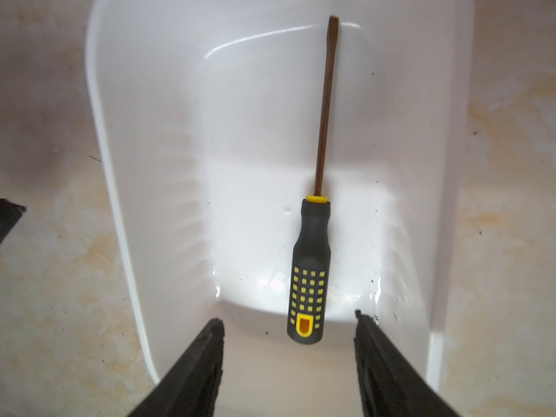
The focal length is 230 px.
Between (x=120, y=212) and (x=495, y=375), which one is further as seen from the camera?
(x=495, y=375)

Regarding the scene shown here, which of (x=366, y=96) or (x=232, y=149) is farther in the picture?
(x=232, y=149)

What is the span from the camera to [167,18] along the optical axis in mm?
123

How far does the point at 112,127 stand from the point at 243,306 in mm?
149

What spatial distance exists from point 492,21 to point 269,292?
203mm

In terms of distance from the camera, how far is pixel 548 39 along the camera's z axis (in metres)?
0.11

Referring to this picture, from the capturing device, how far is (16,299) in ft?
0.97

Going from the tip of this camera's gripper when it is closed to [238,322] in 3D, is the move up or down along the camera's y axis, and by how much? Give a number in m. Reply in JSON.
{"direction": "down", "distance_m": 0.042}

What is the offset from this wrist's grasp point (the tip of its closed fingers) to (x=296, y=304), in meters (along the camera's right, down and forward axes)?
(0.010, 0.010, 0.058)

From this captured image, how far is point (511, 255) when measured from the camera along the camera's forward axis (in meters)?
0.14

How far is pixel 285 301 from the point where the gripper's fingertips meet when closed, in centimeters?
9.2

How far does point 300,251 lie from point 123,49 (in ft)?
0.46

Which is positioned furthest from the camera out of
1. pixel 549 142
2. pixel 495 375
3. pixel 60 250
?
pixel 60 250

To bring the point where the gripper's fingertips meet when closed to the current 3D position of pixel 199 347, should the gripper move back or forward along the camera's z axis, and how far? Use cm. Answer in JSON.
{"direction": "back", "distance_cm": 1.7}

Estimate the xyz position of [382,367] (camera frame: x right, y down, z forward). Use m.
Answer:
(0.032, 0.046, 0.072)

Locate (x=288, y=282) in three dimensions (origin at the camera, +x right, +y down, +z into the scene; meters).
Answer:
(0.009, 0.053, 0.180)

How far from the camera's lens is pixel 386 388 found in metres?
0.07

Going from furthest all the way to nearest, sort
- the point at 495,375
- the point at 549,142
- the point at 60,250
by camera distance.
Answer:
the point at 60,250 → the point at 495,375 → the point at 549,142

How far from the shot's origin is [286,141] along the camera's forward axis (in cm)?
15.6

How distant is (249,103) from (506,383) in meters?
0.24

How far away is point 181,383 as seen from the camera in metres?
0.07

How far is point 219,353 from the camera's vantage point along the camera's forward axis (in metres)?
0.09

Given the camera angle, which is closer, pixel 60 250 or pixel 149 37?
pixel 149 37

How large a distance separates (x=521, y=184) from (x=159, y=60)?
214 millimetres

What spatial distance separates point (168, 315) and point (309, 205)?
0.12m

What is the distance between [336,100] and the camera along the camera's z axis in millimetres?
141

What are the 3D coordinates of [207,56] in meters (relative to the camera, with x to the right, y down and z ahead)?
(-0.045, -0.093, 0.153)
